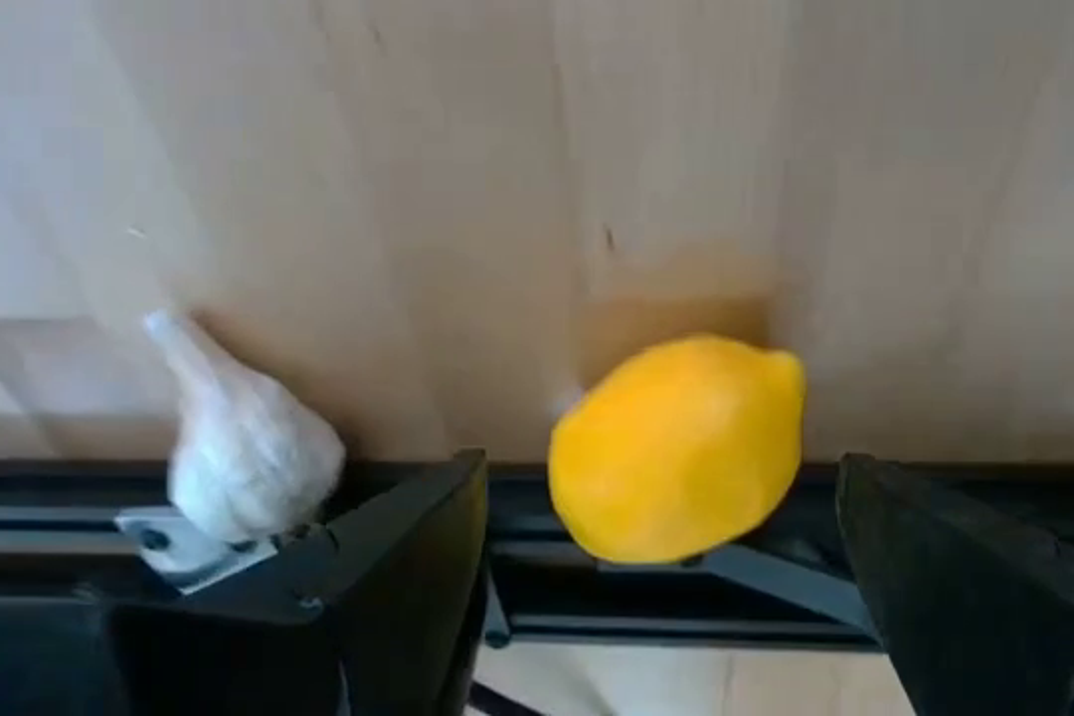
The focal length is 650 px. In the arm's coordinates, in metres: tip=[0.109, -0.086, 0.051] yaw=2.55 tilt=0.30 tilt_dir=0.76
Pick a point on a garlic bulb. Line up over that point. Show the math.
Garlic bulb: pixel (243, 456)
Spot straight below the gripper: (644, 291)
Gap right in the image ≈ -0.104 m
Gap up in the image ≈ -0.039 m
Image right, in the arm's axes = (cos(yaw), sin(yaw)) = (cos(2.55), sin(2.55)) = (-0.830, 0.558)
Image up, in the arm's axes = (-sin(yaw), cos(yaw)) = (-0.558, -0.830)
Move = gap right * image right + gap up * image up = -0.104 * (-0.830, 0.558) + (-0.039) * (-0.558, -0.830) = (0.108, -0.026) m
New position = tip + move = (0.109, -0.086) + (0.108, -0.026) = (0.217, -0.112) m
Length of the move = sqrt(0.108^2 + (-0.026)^2) = 0.111 m
Lined up before the move (within 0.02 m)? 0.111 >= 0.02, so no
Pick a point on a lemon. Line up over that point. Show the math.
Lemon: pixel (681, 448)
Spot straight below the gripper: (644, 291)
Gap right in the image ≈ 0.008 m
Gap up in the image ≈ -0.016 m
Image right, in the arm's axes = (cos(yaw), sin(yaw)) = (cos(2.55), sin(2.55)) = (-0.830, 0.558)
Image up, in the arm's axes = (-sin(yaw), cos(yaw)) = (-0.558, -0.830)
Move = gap right * image right + gap up * image up = 0.008 * (-0.830, 0.558) + (-0.016) * (-0.558, -0.830) = (0.002, 0.018) m
New position = tip + move = (0.109, -0.086) + (0.002, 0.018) = (0.111, -0.068) m
Length of the move = sqrt(0.002^2 + 0.018^2) = 0.018 m
Lined up before the move (within 0.02 m)? 0.018 < 0.02, so yes
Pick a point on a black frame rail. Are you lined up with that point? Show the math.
Black frame rail: pixel (64, 496)
Spot straight below the gripper: (644, 291)
Gap right in the image ≈ -0.181 m
Gap up in the image ≈ -0.075 m
Image right, in the arm's axes = (cos(yaw), sin(yaw)) = (cos(2.55), sin(2.55)) = (-0.830, 0.558)
Image up, in the arm's axes = (-sin(yaw), cos(yaw)) = (-0.558, -0.830)
Move = gap right * image right + gap up * image up = -0.181 * (-0.830, 0.558) + (-0.075) * (-0.558, -0.830) = (0.192, -0.039) m
New position = tip + move = (0.109, -0.086) + (0.192, -0.039) = (0.301, -0.125) m
Length of the move = sqrt(0.192^2 + (-0.039)^2) = 0.196 m
Lined up (within 0.02 m)? 0.196 >= 0.02, so no
